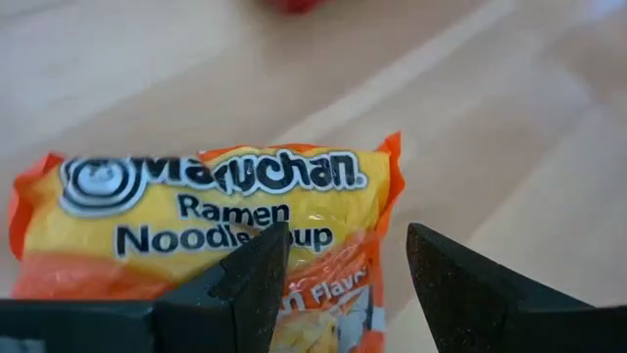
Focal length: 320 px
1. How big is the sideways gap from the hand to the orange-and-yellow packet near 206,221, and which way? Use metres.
left by 0.043
